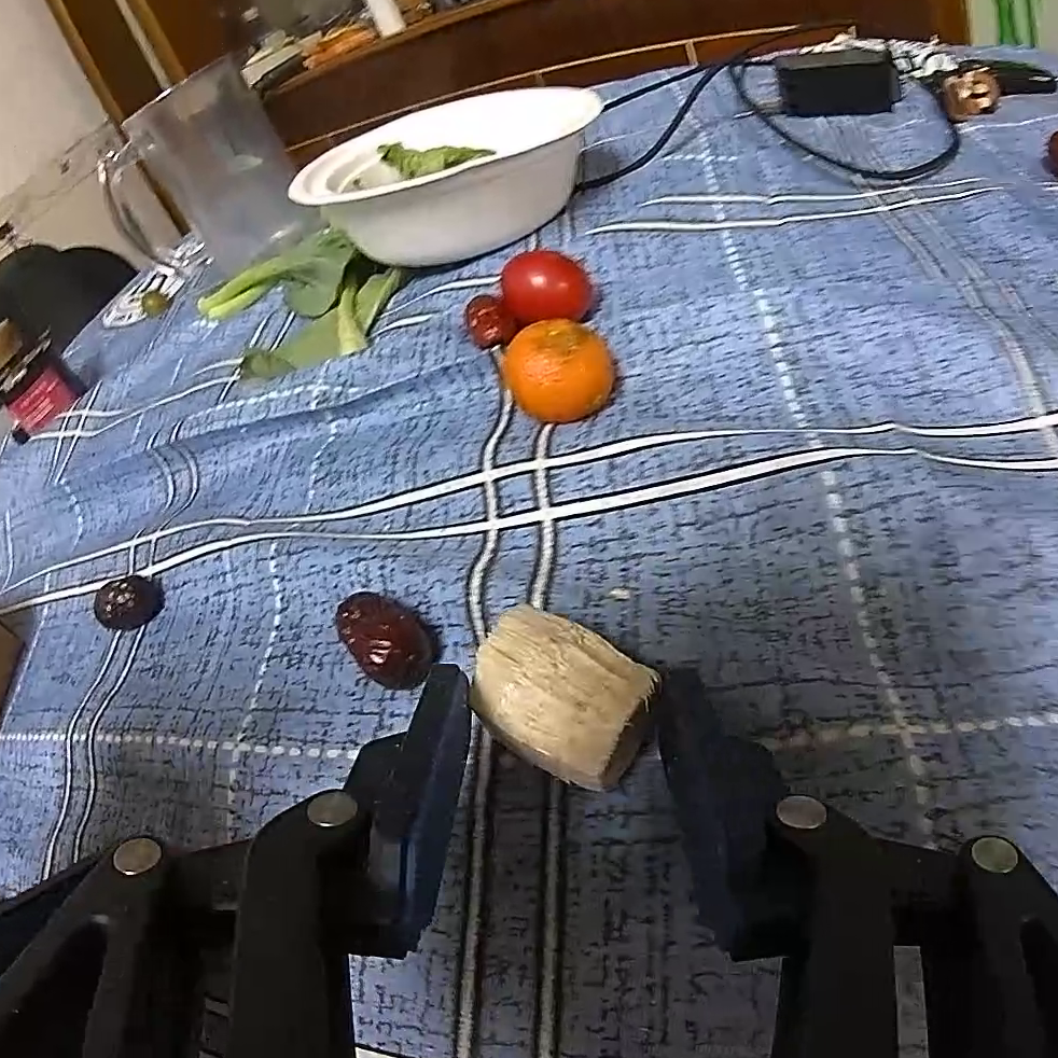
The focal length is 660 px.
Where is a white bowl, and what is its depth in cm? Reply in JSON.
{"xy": [462, 213], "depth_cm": 25.4}
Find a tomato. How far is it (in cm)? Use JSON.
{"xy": [541, 281], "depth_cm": 21.7}
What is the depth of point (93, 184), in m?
1.15
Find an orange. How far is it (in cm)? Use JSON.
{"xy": [558, 369], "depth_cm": 18.4}
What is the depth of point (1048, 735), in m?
0.10
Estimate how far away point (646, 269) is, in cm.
23.6
